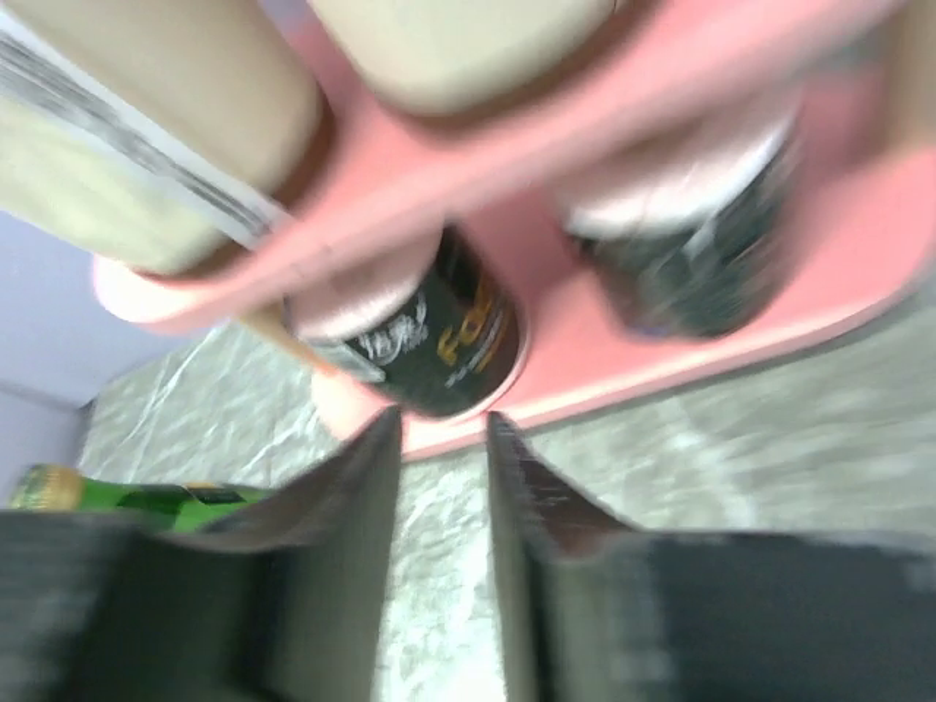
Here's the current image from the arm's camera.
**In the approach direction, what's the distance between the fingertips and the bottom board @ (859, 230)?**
144 millimetres

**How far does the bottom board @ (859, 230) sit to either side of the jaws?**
196 millimetres to the right

